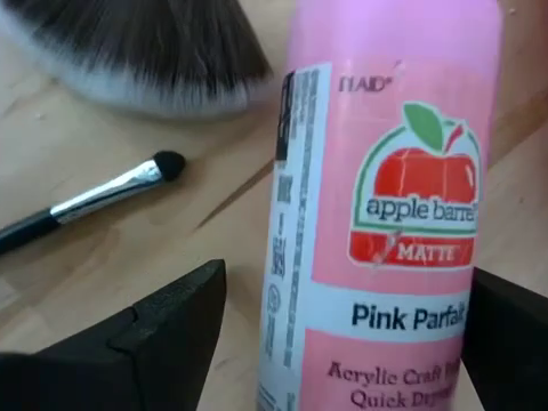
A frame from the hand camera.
Please give distance of point (144, 288) from point (436, 24).
(a) 0.321 metres
(b) 0.180 metres
(c) 0.101 metres
(d) 0.571 metres
Answer: c
distance camera point (275, 130)
(a) 0.241 metres
(b) 0.113 metres
(c) 0.516 metres
(d) 0.053 metres
Answer: b
i need the depth for point (144, 288)
(a) 0.113 metres
(b) 0.054 metres
(c) 0.078 metres
Answer: a
Point (436, 24) is how far from the camera?
(a) 0.365 metres
(b) 0.065 metres
(c) 0.205 metres
(d) 0.116 metres
Answer: b
